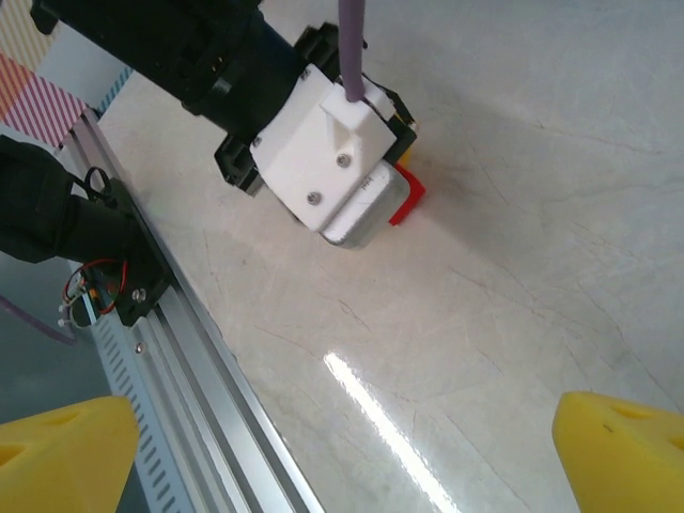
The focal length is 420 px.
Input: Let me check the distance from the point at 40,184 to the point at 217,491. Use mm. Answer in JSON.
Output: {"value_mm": 283}
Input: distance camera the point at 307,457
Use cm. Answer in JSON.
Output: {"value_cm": 26.4}
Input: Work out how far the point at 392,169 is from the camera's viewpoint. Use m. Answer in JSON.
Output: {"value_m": 0.167}
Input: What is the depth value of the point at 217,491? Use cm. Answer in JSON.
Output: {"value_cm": 29.3}
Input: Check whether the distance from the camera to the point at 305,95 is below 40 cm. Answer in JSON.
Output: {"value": true}
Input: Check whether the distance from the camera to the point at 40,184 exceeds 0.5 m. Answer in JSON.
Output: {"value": false}
